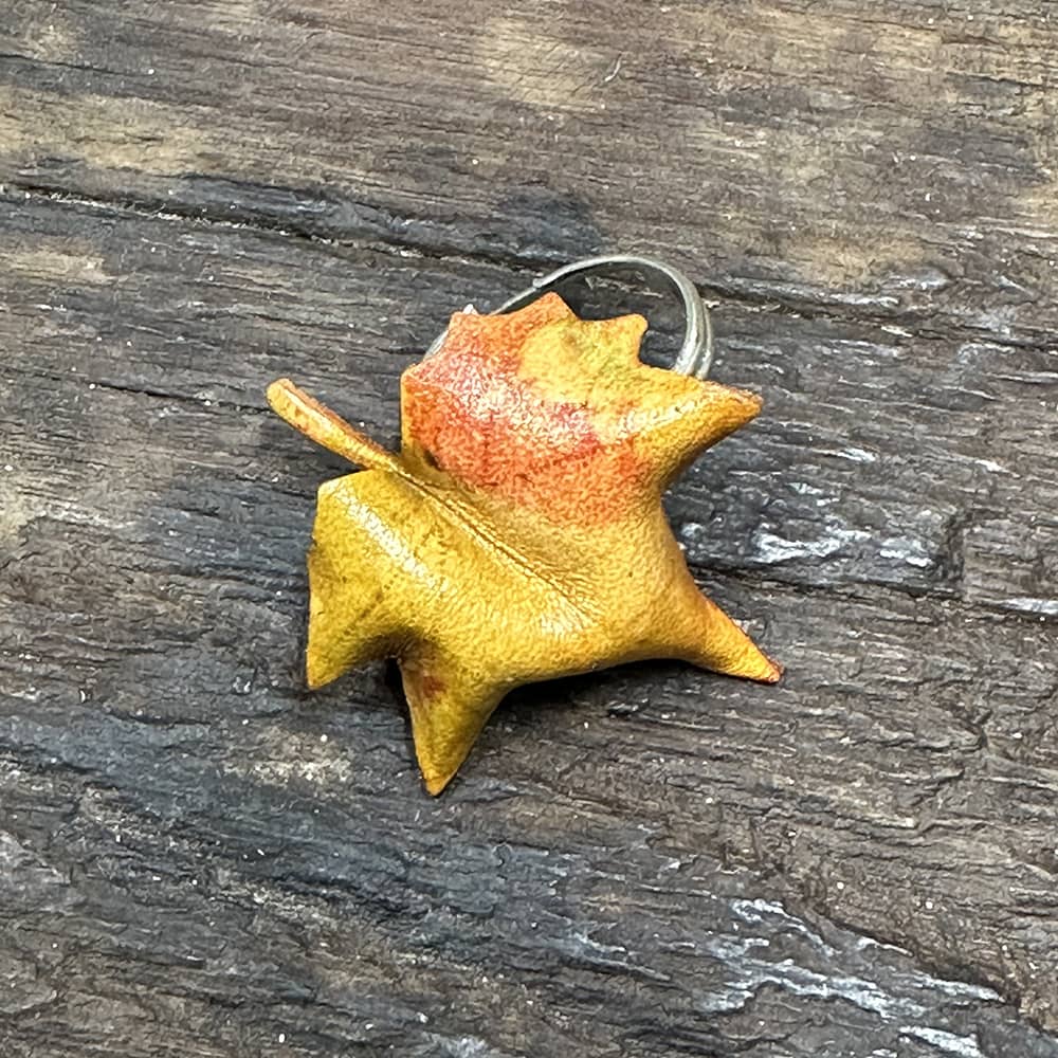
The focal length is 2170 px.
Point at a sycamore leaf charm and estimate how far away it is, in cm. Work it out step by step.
Pixel: (513, 522)
Edges: (314, 687), (691, 378)
Size in the image = sqrt((691 - 314)^2 + (687 - 378)^2) = 487 px
Actual size: about 3.5 cm
Depth = focal length * actual size / size in the image = 2170 * 3.5 / 487 = 15.6 cm
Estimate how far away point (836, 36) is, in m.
0.181
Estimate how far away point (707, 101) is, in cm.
18.0
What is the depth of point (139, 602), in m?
0.167
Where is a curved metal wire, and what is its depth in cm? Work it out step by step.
Pixel: (650, 271)
Edges: (442, 332), (709, 320)
Size in the image = sqrt((709 - 442)^2 + (332 - 320)^2) = 267 px
Actual size: about 2.0 cm
Depth = focal length * actual size / size in the image = 2170 * 2.0 / 267 = 16.3 cm
